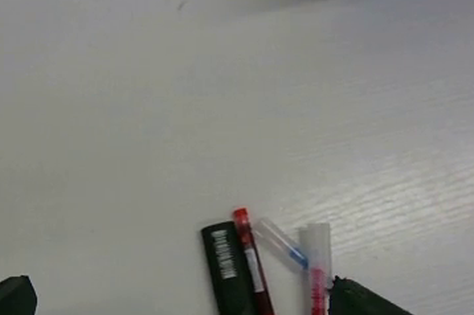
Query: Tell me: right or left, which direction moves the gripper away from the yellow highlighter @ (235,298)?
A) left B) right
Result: A) left
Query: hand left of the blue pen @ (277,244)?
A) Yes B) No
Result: A) Yes
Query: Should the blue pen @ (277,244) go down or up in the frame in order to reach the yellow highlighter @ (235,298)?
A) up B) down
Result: B) down
